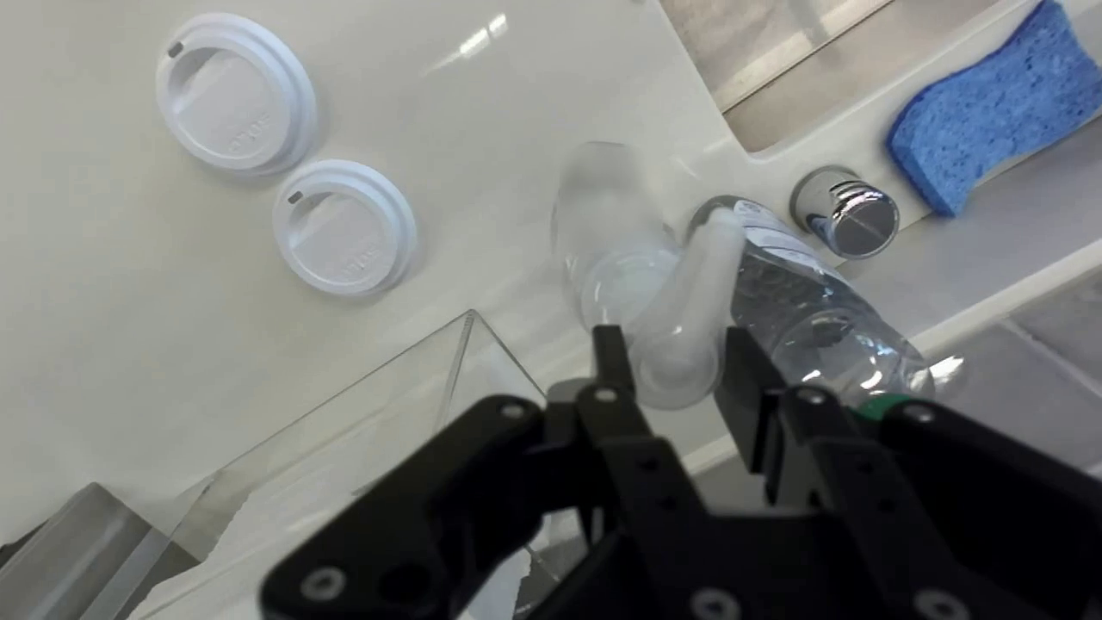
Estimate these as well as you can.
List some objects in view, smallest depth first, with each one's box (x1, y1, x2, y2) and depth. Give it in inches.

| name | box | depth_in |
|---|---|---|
| clear bottle | [690, 196, 933, 406] | 10.0 |
| silver metal cap | [790, 166, 900, 259] | 13.8 |
| blue sponge | [888, 0, 1102, 217] | 14.1 |
| white cup lid | [156, 13, 318, 175] | 14.2 |
| white cup lid | [273, 160, 418, 296] | 15.6 |
| clear plastic box | [130, 310, 545, 620] | 17.7 |

